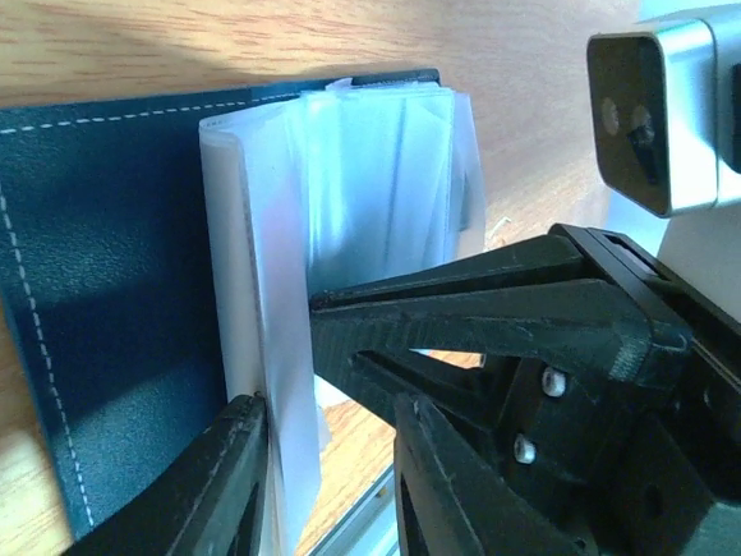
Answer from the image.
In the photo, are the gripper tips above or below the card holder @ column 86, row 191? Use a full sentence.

In the photo, the gripper tips are below the card holder @ column 86, row 191.

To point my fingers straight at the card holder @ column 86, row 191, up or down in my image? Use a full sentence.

To aim directly at the card holder, the end effector must shift, in its own camera frame, up.

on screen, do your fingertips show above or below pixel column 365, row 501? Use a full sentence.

The fingertips appear above pixel column 365, row 501 in the frame.

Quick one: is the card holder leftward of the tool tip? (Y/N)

Y.

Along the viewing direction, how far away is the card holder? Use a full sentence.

The camera sees the card holder at a depth of 3.6 inches.

